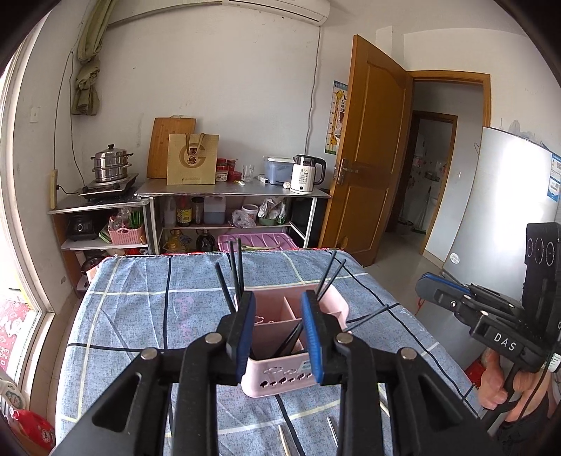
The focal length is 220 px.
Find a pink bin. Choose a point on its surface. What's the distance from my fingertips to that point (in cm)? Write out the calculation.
Where the fingertips would meet: pixel (276, 297), depth ≈ 13.1 cm
Pink bin: pixel (263, 241), depth ≈ 152.5 cm
Ahead = object depth − fingertip depth = 152.5 − 13.1 = 139.4 cm
Right of the fingertips ≈ -9.4 cm
Down from the fingertips ≈ -3.3 cm
Distance = √(ahead² + right² + down²) = √(139.4² + (-9.4)² + (-3.3)²) = 139.8 cm
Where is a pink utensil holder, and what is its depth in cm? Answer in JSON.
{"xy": [277, 306], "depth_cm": 30.6}
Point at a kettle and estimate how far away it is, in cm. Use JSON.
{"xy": [302, 182], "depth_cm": 128.3}
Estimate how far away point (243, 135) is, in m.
1.435
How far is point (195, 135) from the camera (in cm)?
109.0
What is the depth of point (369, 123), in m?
1.259
